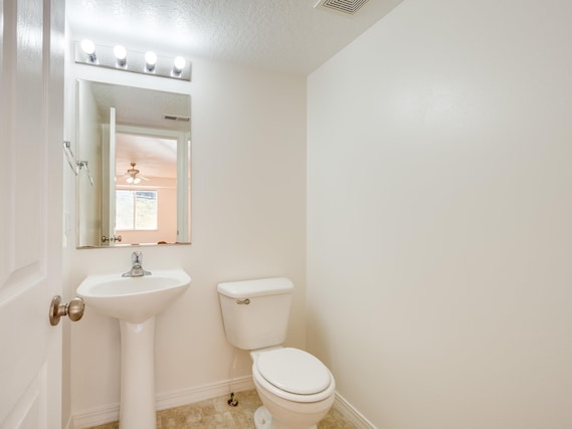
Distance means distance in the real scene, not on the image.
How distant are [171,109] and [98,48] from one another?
495mm

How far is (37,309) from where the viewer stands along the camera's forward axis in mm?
601

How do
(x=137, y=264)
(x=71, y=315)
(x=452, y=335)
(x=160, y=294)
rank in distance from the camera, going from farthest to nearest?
(x=137, y=264) > (x=160, y=294) > (x=452, y=335) > (x=71, y=315)

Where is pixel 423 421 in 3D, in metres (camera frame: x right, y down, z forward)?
(0.61, 0.92, 1.41)

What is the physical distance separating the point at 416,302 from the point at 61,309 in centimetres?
136

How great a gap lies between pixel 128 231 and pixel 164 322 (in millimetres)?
602

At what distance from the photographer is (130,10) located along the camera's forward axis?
157 centimetres

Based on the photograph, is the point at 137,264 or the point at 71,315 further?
the point at 137,264

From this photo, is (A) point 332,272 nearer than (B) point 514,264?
No

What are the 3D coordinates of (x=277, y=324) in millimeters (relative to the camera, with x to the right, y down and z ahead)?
(-52, 695, 2009)

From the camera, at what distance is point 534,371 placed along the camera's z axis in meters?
1.04

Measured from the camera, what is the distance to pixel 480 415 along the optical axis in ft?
3.89

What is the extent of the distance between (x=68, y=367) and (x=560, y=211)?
2.32 meters

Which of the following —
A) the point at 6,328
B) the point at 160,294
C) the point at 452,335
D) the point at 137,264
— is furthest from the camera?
the point at 137,264

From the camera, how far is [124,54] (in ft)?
5.98

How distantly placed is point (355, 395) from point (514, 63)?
5.79ft

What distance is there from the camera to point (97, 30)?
5.70 ft

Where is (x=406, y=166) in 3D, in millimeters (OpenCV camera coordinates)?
(576, -231, 1522)

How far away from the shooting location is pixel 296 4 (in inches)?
60.4

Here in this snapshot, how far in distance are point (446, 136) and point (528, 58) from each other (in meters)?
0.36

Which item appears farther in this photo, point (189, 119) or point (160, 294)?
point (189, 119)

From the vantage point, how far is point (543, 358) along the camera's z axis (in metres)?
1.02

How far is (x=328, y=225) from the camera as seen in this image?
83.7 inches
